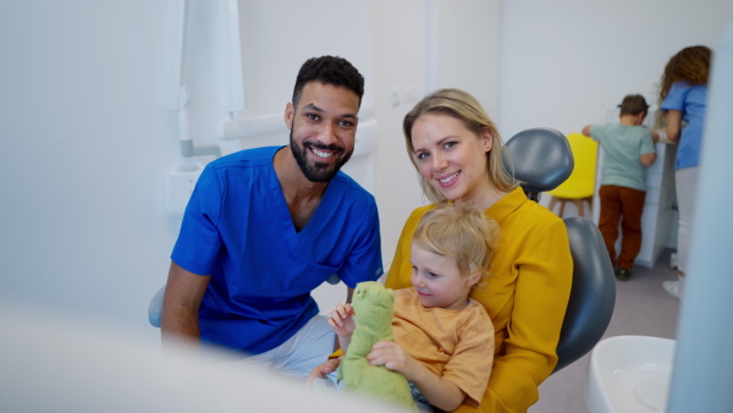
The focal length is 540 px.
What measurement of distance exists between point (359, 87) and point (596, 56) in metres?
2.87

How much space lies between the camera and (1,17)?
1.45 metres

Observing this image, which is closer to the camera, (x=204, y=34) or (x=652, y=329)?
(x=204, y=34)

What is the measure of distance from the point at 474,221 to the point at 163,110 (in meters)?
1.20

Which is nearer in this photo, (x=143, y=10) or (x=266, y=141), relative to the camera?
(x=143, y=10)

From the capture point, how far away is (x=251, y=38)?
1986mm

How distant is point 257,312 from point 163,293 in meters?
0.24

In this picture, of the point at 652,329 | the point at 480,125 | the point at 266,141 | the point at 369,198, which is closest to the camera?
the point at 480,125

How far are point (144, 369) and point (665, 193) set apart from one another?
11.2 feet

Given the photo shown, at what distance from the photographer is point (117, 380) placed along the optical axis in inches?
8.6

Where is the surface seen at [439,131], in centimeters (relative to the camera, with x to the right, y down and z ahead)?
(16, -16, 118)

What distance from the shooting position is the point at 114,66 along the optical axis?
1.67 metres

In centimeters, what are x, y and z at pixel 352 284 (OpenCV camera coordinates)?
(-4, 21, 147)

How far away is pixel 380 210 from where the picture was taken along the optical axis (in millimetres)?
3078

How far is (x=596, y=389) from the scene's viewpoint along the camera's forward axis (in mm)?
1069

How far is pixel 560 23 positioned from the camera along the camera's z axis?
12.4ft

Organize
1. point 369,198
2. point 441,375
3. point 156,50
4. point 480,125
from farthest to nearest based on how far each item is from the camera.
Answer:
point 156,50, point 369,198, point 480,125, point 441,375

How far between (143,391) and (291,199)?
117 centimetres

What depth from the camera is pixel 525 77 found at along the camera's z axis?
13.2ft

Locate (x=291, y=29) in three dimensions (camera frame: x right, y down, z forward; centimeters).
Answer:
(-29, -68, 208)

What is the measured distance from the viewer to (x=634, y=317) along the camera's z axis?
2605mm

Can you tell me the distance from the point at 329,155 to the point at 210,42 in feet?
2.89

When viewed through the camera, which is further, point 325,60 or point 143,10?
point 143,10
